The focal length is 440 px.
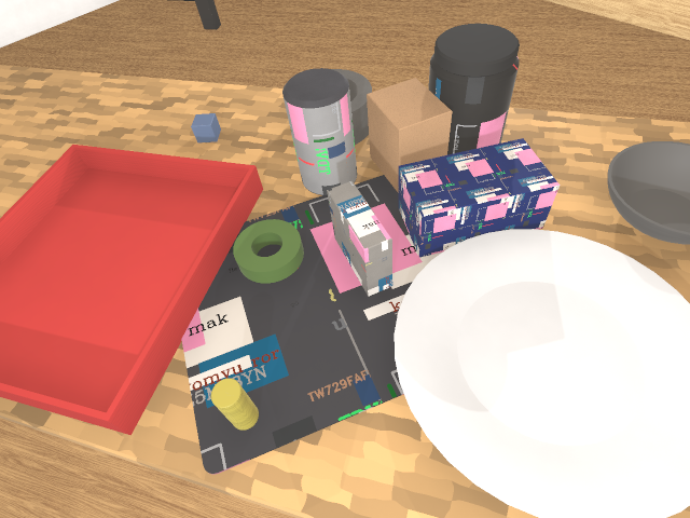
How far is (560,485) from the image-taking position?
0.976 ft

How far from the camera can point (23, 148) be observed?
0.626 meters

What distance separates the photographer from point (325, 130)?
0.432 meters

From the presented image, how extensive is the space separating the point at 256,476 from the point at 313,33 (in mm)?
2703

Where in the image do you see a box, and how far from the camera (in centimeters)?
[361, 237], 37.0 centimeters

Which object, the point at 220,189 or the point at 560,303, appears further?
the point at 220,189

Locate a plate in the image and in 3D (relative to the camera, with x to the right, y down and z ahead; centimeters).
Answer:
(552, 373), at (16.7, 9.2, 35.3)

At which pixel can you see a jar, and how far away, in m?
[474,82], 0.425 m

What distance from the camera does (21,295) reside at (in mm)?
457

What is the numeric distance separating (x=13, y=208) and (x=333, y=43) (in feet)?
7.662

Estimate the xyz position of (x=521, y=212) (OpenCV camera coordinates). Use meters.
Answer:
(0.168, -0.045, 0.419)

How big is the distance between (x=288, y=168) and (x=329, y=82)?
0.469ft

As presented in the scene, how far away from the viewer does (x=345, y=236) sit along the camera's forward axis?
411 millimetres

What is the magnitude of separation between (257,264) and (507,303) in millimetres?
237

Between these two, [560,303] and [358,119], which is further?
[358,119]

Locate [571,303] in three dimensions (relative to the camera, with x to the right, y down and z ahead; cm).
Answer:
(20.1, 4.0, 38.9)

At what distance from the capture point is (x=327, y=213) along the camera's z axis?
490mm

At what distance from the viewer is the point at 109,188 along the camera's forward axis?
0.550 meters

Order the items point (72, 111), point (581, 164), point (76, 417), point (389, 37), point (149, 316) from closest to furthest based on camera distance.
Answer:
1. point (76, 417)
2. point (149, 316)
3. point (581, 164)
4. point (72, 111)
5. point (389, 37)

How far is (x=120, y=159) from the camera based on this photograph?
547 millimetres
